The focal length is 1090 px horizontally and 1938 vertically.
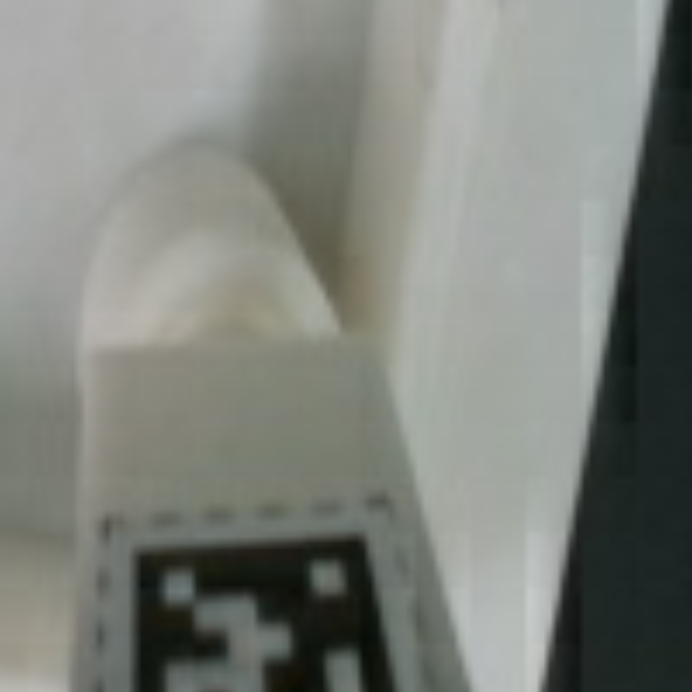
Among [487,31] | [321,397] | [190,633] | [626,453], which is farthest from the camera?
[626,453]

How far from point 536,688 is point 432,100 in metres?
0.047

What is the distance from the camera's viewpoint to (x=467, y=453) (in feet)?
0.456

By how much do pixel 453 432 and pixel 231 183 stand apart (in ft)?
0.109

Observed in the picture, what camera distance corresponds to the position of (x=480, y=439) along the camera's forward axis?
0.457ft

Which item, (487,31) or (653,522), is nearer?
(487,31)

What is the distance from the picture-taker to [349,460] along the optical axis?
0.095 meters

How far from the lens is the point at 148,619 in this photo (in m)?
0.080

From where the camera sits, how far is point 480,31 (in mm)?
130

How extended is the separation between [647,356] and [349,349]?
3.31 inches

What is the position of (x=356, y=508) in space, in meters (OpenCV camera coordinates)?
(0.001, 0.008, 0.090)

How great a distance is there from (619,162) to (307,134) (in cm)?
4.1

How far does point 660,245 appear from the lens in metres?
0.174

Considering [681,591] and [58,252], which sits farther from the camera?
[681,591]

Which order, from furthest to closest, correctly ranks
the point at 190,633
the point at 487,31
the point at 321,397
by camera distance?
1. the point at 487,31
2. the point at 321,397
3. the point at 190,633

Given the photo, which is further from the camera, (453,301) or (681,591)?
(681,591)

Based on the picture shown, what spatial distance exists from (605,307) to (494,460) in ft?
0.056

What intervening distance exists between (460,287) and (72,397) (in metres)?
0.055

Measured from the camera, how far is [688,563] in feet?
0.608

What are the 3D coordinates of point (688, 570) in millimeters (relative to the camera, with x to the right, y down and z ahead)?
(55, 21, 186)

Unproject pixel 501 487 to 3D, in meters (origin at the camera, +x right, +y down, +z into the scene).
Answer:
(0.019, 0.010, 0.141)

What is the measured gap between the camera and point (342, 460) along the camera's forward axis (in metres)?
0.095

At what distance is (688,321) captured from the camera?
178 mm
